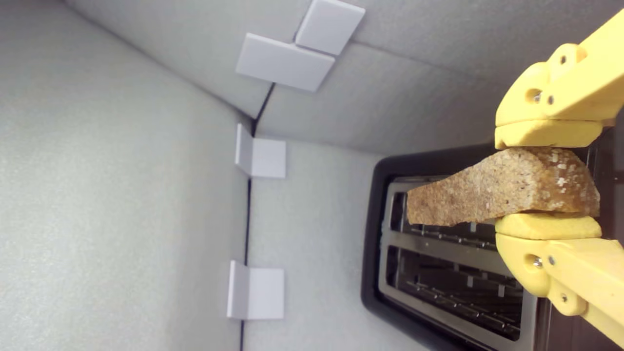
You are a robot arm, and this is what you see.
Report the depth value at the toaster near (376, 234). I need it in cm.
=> 51.5 cm
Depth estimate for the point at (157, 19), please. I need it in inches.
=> 16.9 in
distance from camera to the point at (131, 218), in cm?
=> 37.7 cm
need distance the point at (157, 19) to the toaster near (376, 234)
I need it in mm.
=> 388 mm
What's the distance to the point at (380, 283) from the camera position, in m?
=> 0.490 m
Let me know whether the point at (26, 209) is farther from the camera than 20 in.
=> No
